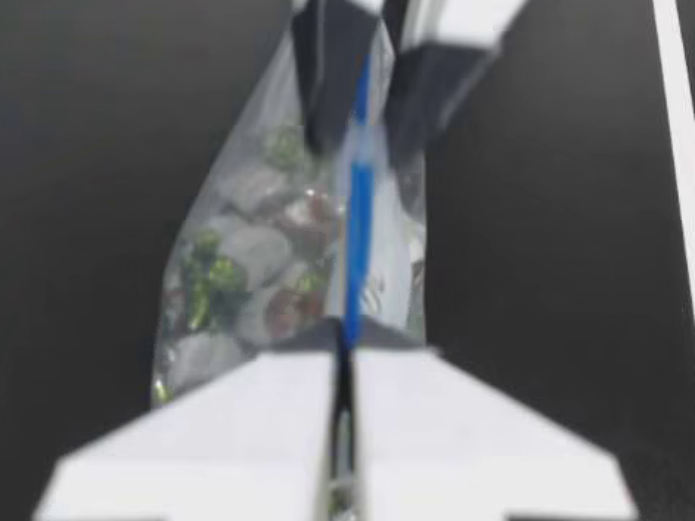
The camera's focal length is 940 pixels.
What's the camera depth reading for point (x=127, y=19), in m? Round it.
About 0.39 meters
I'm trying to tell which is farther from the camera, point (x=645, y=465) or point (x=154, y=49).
Point (x=154, y=49)
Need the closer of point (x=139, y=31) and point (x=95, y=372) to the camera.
Point (x=95, y=372)
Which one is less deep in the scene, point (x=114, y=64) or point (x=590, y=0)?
Point (x=114, y=64)
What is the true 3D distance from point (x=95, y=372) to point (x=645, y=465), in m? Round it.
About 0.17 meters
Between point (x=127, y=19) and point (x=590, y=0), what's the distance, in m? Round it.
About 0.21 meters
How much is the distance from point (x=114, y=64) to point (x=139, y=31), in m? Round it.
About 0.02 meters
